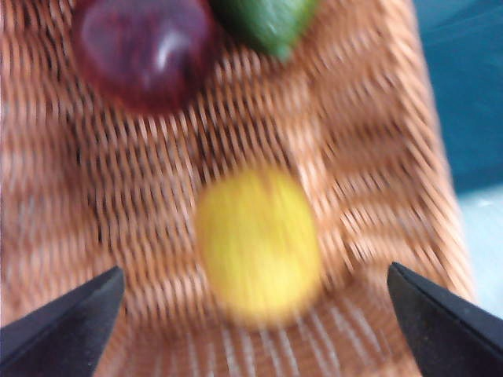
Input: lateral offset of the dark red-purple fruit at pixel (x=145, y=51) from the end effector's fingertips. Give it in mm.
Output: Left: 44 millimetres.
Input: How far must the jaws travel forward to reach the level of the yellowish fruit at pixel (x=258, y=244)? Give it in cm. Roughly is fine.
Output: Around 3 centimetres.
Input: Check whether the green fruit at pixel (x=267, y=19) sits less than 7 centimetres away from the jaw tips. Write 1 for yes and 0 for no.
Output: 0
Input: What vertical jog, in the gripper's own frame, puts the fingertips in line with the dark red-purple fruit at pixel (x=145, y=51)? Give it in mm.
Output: Up: 72 millimetres.
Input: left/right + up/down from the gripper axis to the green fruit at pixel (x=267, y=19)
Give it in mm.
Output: Right: 3 millimetres and up: 86 millimetres.
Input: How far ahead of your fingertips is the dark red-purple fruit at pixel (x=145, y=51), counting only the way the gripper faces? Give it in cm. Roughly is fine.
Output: Around 4 centimetres.
